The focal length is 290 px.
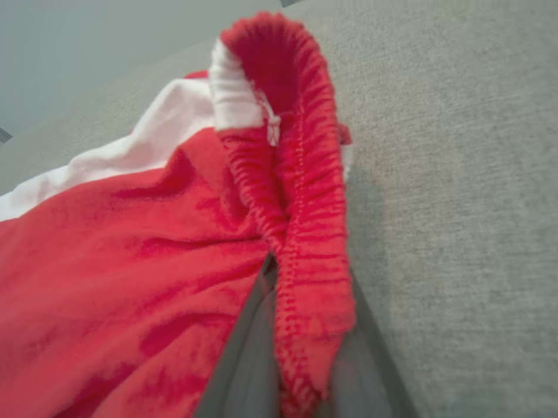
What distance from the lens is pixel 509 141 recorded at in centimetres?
9.4

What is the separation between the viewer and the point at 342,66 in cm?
15.5

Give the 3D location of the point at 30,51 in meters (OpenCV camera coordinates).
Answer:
(-0.541, -0.344, 0.626)

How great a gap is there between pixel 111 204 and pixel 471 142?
167 mm

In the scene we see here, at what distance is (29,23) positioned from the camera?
1.881 ft

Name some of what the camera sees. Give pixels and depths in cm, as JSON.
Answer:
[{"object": "red cloth", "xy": [96, 261], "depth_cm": 14.0}]

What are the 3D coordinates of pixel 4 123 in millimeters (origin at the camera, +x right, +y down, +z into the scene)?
(-770, -241, 813)

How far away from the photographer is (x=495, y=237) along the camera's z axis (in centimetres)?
8.3

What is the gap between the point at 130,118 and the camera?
0.814 ft

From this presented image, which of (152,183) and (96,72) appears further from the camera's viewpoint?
(96,72)

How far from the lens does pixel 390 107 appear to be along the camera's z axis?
125 millimetres

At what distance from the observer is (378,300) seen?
3.51 inches

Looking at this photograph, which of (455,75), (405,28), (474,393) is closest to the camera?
(474,393)

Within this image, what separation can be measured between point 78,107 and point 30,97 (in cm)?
57.4

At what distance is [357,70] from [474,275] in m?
0.115

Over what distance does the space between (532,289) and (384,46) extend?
5.29 inches

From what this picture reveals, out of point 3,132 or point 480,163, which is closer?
point 480,163

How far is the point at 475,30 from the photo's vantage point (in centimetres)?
12.8
